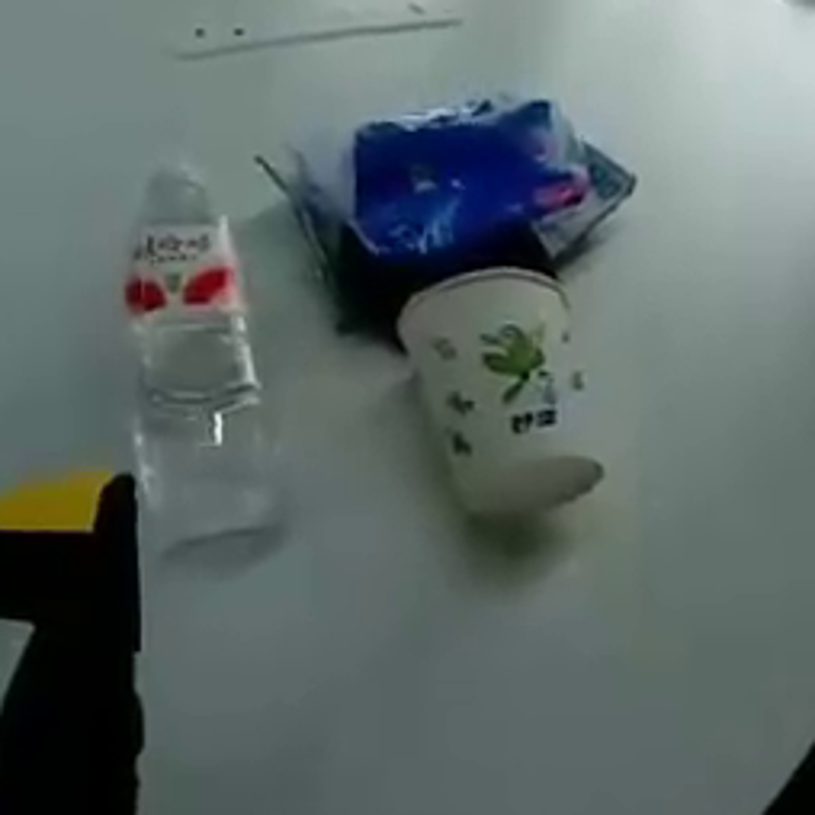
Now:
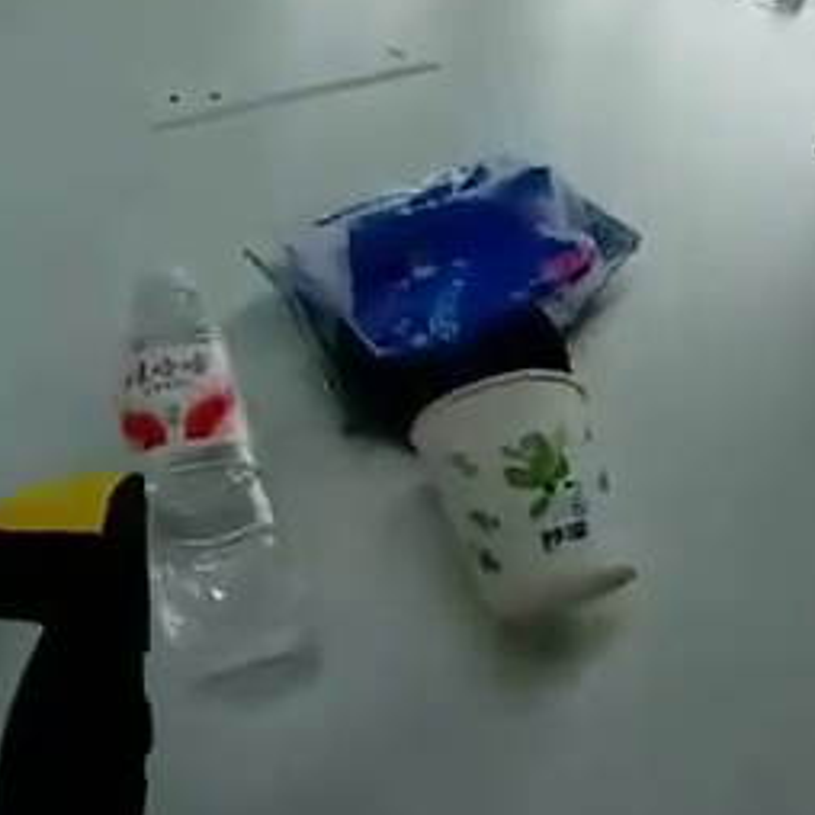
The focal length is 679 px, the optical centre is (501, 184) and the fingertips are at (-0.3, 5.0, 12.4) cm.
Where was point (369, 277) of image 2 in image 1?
[371, 180]
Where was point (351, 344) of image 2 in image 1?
[351, 247]
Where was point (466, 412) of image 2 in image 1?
[451, 302]
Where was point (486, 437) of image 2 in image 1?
[467, 325]
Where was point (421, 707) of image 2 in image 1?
[388, 586]
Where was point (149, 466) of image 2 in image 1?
[145, 330]
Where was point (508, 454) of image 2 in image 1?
[487, 341]
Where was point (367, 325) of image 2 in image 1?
[367, 226]
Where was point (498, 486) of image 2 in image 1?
[476, 369]
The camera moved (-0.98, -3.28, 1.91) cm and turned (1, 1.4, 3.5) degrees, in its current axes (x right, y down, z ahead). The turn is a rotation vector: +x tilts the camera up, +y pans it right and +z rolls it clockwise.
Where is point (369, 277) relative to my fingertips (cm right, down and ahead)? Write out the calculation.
Match in image 1: (371, 180)
Lens distortion: small
Without the rotation = (371, 180) rotated by (-1, -1.4, -3.5) degrees = (354, 200)
Disparity in y = 200 − 277 = -77 px
Pixels from centre = 200 − 184 = 16 px
Depth = (focal length × move down − pixels from centre × move ahead) / disparity = (679 × (-3.28) − 16 × 1.91) / (-77) = (-2227.12 − 30.56) / (-77) = -2257.68 / (-77) = 29.3 cm
Right of the camera = (x − centre x) × depth / focal length = (369 − 501) × 29.3 / 679 = -5.7 cm
Down from the camera = (y − centre y) × depth / focal length = (277 − 184) × 29.3 / 679 = 4.0 cm
Offset = (right, down, depth) − fingertips = (-5.7, 4.0, 29.3) − (-0.3, 5.0, 12.4) = (-5.4, -1.0, 16.9) cm
Between the fingers? no
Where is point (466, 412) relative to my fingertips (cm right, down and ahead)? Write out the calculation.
Match in image 1: (451, 302)
Lens distortion: too large to triangulate
Estimated depth ≈ 23.9 cm
Right of the camera ≈ -1.3 cm
Down from the camera ≈ 8.4 cm
Offset = (right, down, depth) − fingertips = (-1.3, 8.4, 23.9) − (-0.3, 5.0, 12.4) = (-1.0, 3.4, 11.5) cm
Between the fingers? no
